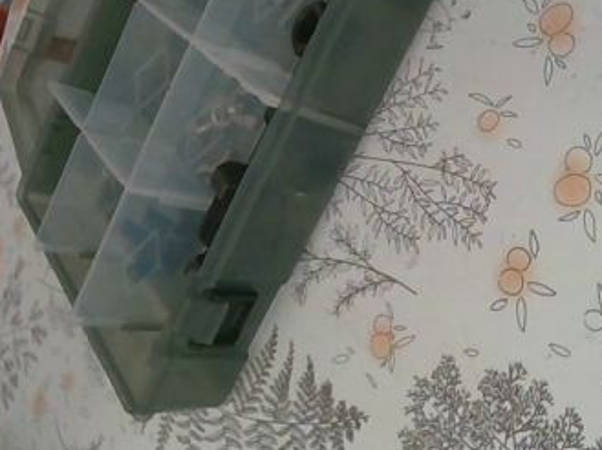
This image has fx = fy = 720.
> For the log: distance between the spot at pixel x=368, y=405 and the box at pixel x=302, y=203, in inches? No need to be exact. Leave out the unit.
3
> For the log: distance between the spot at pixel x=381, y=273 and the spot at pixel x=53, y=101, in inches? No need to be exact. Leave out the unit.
9
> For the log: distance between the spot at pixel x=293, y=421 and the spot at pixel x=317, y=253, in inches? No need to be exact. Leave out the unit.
3
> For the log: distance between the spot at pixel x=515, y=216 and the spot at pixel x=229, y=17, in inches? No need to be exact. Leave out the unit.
6
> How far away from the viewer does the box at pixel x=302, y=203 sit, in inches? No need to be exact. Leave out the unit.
12
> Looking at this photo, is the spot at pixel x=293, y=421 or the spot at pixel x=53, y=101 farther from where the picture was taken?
spot at pixel x=53, y=101
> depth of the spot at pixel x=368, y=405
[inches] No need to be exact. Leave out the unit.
11
